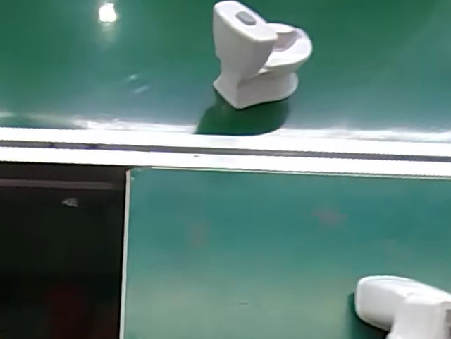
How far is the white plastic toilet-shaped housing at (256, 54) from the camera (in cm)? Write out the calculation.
Edges: (238, 1), (238, 109)
Physical size ~ 10.4 cm
Size in the image = 109 - 1 = 108 px
Focal length ~ 520 px
Distance = focal length * physical size / size in the image = 520 * 10.4 / 108 = 50.1 cm
